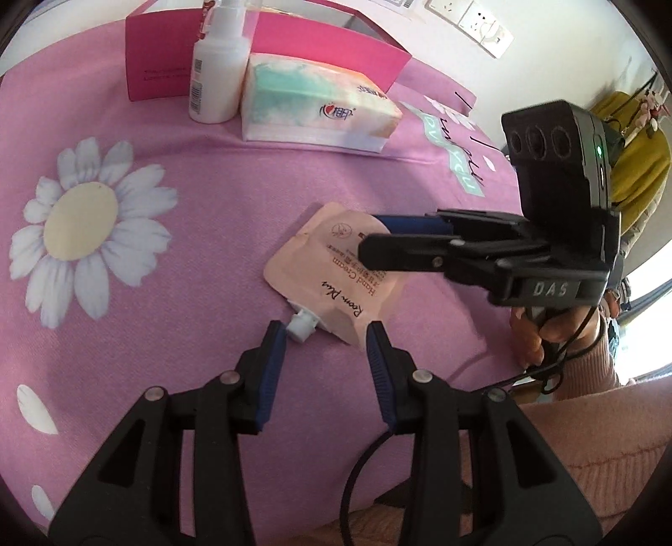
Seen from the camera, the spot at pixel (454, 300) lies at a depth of 7.3 inches.
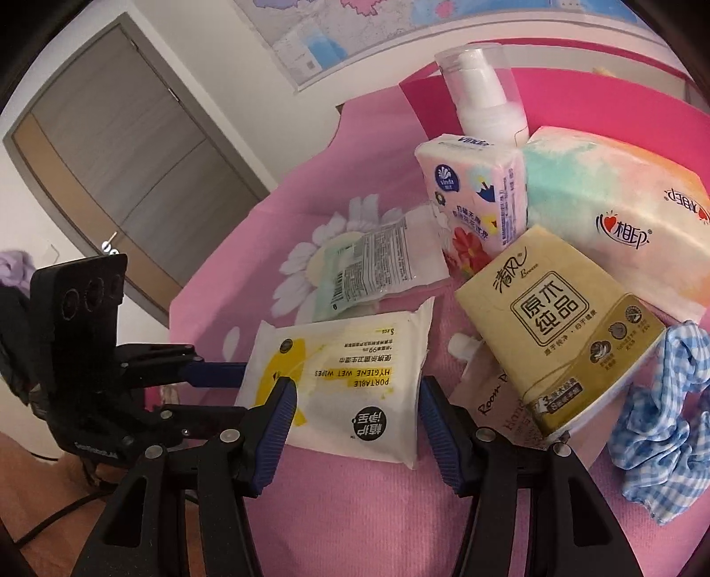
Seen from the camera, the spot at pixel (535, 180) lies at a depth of 3.3 inches.
